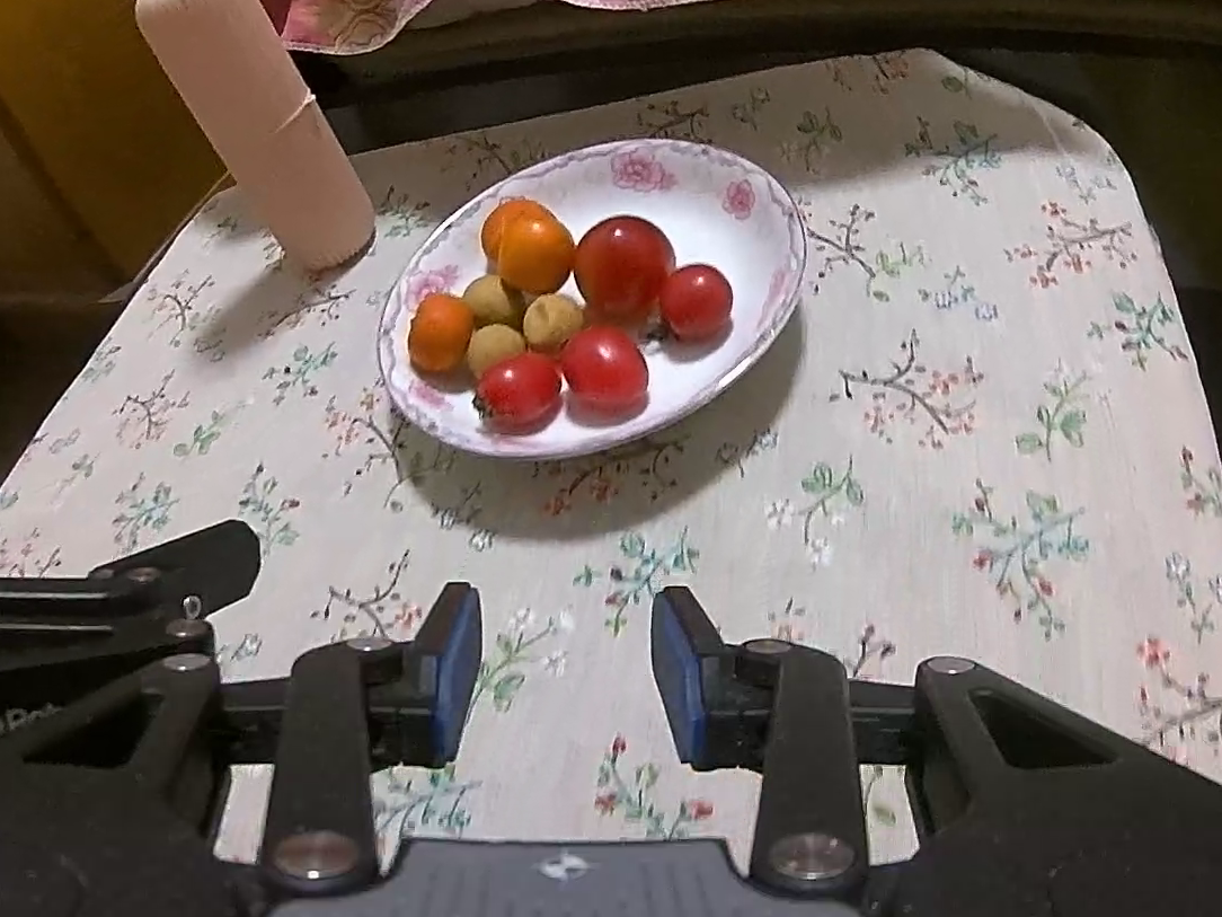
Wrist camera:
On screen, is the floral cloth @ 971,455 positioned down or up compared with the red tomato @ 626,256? down
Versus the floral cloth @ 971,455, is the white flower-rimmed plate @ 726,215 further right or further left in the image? left
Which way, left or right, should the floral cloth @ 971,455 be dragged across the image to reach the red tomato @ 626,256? left
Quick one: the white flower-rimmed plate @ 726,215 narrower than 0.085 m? Nope
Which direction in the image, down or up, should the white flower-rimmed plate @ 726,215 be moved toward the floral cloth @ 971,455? down
